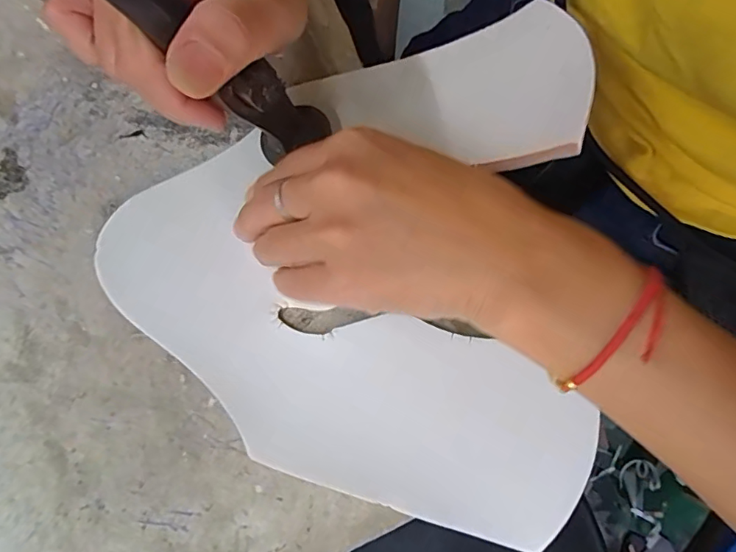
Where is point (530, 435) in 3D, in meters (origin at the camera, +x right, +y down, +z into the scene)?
(0.074, 0.072, 0.222)

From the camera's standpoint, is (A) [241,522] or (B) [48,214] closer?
(A) [241,522]

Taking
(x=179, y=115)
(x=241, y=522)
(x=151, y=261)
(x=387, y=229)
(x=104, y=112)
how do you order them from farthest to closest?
(x=104, y=112), (x=151, y=261), (x=241, y=522), (x=179, y=115), (x=387, y=229)

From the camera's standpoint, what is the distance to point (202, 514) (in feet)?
0.76

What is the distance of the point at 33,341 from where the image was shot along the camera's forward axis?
0.850ft

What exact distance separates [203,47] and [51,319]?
6.73 inches

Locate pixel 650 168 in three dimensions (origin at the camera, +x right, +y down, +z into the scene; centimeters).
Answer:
(16.6, -6.3, 28.9)

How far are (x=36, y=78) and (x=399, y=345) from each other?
0.25 m

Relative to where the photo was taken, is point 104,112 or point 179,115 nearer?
point 179,115

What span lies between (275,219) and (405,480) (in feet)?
0.42

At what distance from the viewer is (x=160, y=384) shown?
24.8cm

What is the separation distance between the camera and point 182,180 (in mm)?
264

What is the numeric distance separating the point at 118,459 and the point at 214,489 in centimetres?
4.9

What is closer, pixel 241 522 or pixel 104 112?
pixel 241 522

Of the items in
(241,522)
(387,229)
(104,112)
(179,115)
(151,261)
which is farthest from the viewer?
(104,112)

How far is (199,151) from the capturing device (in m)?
0.27

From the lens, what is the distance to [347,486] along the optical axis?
0.23 meters

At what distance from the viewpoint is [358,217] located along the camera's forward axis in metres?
0.18

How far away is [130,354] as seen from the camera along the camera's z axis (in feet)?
0.83

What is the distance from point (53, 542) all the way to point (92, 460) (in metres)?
0.04

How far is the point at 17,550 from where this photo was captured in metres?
0.24

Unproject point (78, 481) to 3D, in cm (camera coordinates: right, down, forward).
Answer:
(-13.7, 9.8, 24.1)

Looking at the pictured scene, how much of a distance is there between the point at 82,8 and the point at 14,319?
0.15m
